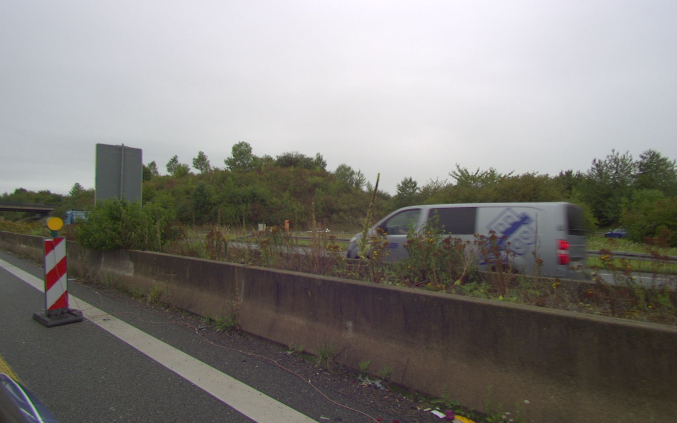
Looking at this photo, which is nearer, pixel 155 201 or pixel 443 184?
pixel 155 201

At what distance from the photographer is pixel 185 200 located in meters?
75.5

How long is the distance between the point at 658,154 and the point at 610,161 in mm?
7983

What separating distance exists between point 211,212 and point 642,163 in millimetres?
70465

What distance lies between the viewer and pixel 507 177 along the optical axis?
3632 centimetres

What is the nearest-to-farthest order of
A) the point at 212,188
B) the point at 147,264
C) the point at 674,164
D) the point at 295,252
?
1. the point at 295,252
2. the point at 147,264
3. the point at 674,164
4. the point at 212,188

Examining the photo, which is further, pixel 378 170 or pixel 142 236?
pixel 142 236

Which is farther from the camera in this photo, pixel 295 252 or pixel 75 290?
pixel 75 290

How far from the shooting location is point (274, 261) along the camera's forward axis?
688cm

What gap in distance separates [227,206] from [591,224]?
69.5 m

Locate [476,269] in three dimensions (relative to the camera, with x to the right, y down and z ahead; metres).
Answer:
(1.75, 0.71, 4.96)

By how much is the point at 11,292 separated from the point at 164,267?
3631 mm

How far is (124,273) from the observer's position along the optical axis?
805cm

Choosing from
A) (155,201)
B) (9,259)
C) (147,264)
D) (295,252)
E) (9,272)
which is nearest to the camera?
(295,252)

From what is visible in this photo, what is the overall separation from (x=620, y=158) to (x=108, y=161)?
7351 centimetres

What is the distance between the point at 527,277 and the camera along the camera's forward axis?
6678 mm

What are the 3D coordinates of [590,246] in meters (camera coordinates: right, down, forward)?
(3.92, 0.53, 6.06)

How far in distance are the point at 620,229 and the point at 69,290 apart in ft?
33.6

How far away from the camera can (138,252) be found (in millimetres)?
7687

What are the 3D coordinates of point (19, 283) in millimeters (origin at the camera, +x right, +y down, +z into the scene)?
(-7323, 1606, 8958)

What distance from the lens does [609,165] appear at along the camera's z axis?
63216 mm

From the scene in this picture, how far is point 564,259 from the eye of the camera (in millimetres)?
6284

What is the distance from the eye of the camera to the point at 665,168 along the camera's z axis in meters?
54.2
